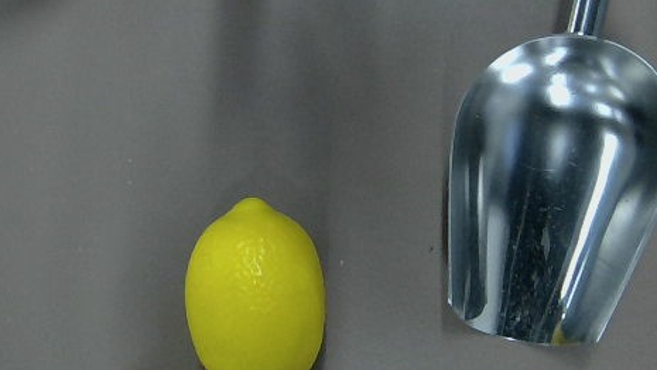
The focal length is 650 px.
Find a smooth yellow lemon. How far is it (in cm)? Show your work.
Pixel: (255, 295)
Endpoints: (185, 303), (324, 303)
Size in the image = 324 − 185 = 139 px
True size ≈ 6.2 cm
Depth = focal length × true size / size in the image = 650 × 6.2 / 139 = 29.0 cm
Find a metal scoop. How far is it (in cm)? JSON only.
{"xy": [565, 146], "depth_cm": 30.5}
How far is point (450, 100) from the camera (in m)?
0.342
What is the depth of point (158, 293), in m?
0.345
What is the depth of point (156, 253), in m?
0.349
